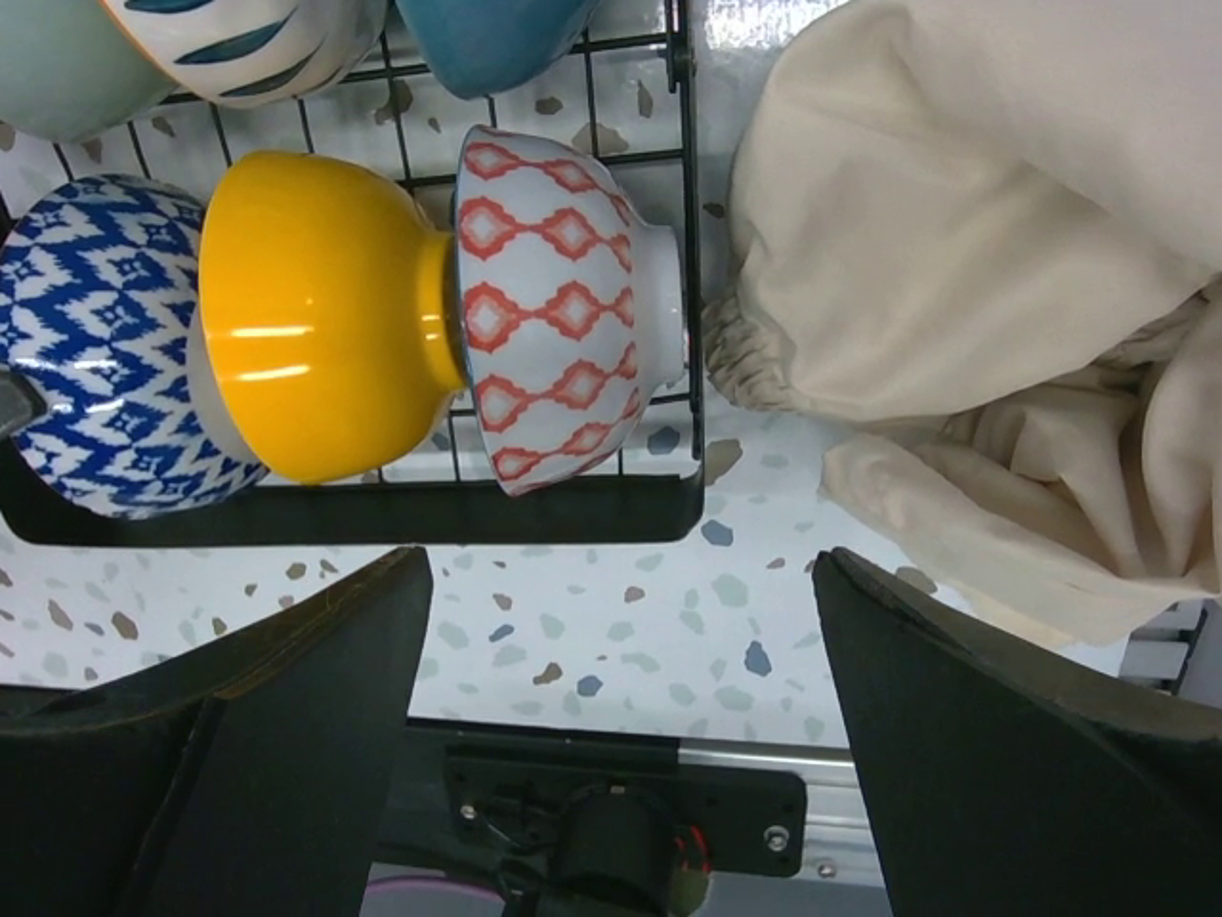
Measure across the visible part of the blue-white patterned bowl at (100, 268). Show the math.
Real size ≈ 10.4 cm
Edges: (73, 182), (153, 515)
Size in the image = sqrt((153 - 73)^2 + (515 - 182)^2) = 342 px
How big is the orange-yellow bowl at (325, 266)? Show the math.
Real size ≈ 9.9 cm
Edges: (316, 156), (342, 476)
Size in the image = sqrt((342 - 316)^2 + (476 - 156)^2) = 321 px
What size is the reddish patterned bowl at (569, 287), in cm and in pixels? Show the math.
Real size ≈ 9.5 cm
Edges: (558, 143), (583, 471)
Size in the image = sqrt((583 - 558)^2 + (471 - 143)^2) = 329 px
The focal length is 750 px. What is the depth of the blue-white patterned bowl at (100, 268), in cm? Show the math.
Depth = focal length * real size / size in the image = 750 * 10.4 / 342 = 22.8 cm
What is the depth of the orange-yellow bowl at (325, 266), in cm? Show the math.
Depth = focal length * real size / size in the image = 750 * 9.9 / 321 = 23.1 cm
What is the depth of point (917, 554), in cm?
24.3
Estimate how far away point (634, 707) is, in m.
0.396
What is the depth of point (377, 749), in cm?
11.9
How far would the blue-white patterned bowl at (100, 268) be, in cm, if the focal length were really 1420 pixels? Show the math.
Depth = focal length * real size / size in the image = 1420 * 10.4 / 342 = 43.2 cm
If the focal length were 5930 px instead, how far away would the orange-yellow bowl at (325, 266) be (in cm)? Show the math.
Depth = focal length * real size / size in the image = 5930 * 9.9 / 321 = 182.9 cm
